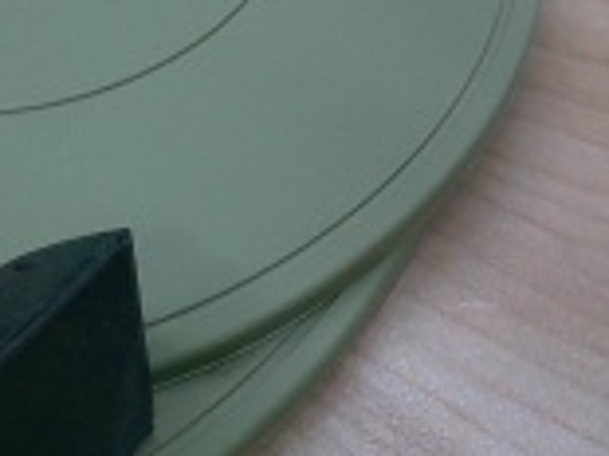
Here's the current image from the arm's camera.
Quick one: depth of point (603, 155) in cm? Tell me briefly.
Answer: Its depth is about 12.9 centimeters.
The plates at pixel (300, 300) — depth in cm? Tell me briefly.
Answer: Roughly 11.0 centimeters from the viewpoint.
Point (351, 265) is less than 5 centimeters from camera, true? (yes/no)
Answer: No
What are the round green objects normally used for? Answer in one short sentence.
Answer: They look like plates, which are normally used for serving food.
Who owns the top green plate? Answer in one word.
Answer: Unknown
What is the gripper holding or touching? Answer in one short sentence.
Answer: Its dark finger is at the edge of the green plates, but I can't tell if it is touching or holding them.
